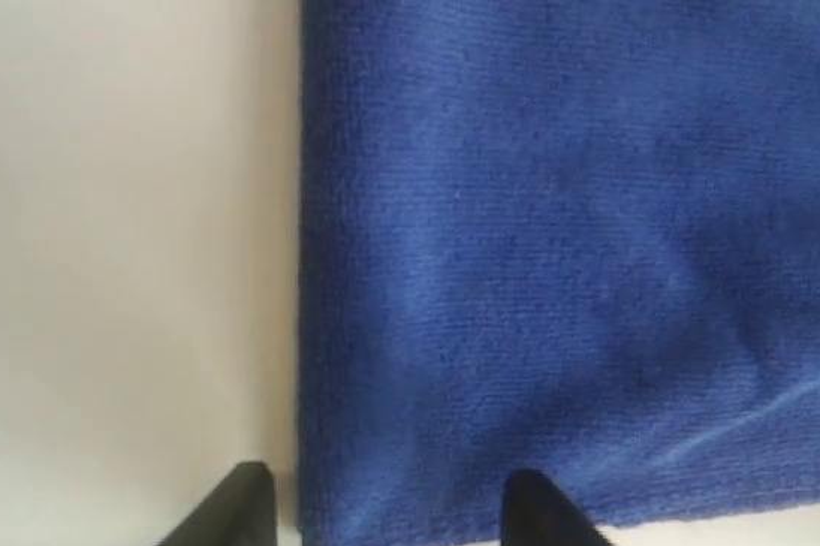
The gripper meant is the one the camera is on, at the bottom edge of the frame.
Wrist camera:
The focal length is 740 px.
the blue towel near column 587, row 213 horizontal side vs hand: Right.
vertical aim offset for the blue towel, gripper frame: 4 cm up.
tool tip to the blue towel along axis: 3 cm.
